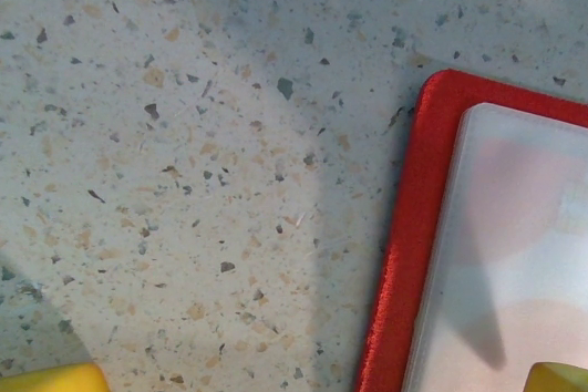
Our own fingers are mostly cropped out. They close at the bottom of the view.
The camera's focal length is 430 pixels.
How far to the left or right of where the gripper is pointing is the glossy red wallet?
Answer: right: 3.0cm
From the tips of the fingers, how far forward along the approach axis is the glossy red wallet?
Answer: 3.0cm
